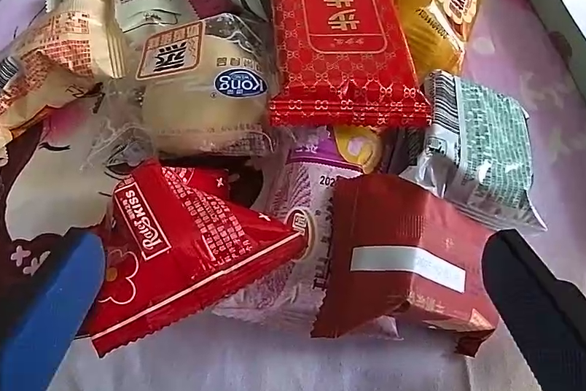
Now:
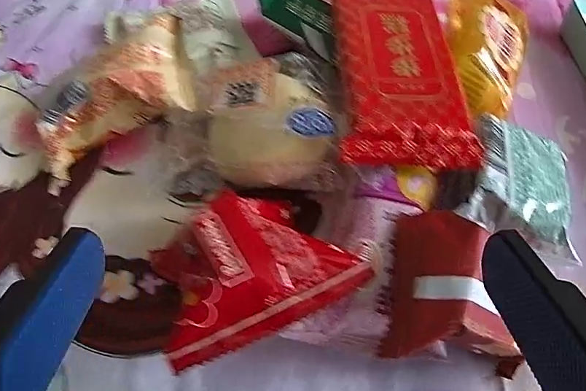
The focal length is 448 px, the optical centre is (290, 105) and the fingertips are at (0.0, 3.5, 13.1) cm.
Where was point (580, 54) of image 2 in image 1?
[543, 9]
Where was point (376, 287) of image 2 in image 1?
[313, 259]
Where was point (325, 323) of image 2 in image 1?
[259, 299]
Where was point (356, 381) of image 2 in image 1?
[302, 361]
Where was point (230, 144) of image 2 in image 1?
[159, 111]
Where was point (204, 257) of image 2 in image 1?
[125, 229]
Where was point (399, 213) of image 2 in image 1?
[336, 177]
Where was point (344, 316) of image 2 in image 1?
[282, 290]
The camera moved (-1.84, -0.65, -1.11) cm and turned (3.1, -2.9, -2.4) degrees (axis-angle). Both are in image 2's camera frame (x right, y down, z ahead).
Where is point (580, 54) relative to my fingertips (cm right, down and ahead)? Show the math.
In image 1: (543, 9)
Lens distortion: too large to triangulate
Estimated depth: about 25.5 cm
Right of the camera: about 19.6 cm
Down from the camera: about -3.4 cm
From the fingertips = (right, down, depth) - fingertips = (19.6, -3.4, 25.5) - (0.0, 3.5, 13.1) = (19.6, -6.9, 12.4) cm
Would the fingertips close on that exact spot? no
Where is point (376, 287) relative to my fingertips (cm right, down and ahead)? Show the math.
In image 1: (313, 259)
Lens distortion: too large to triangulate
Estimated depth: about 14.9 cm
Right of the camera: about 3.1 cm
Down from the camera: about 6.5 cm
From the fingertips = (right, down, depth) - fingertips = (3.1, 6.5, 14.9) - (0.0, 3.5, 13.1) = (3.1, 3.0, 1.8) cm
Would the fingertips close on that exact spot? no
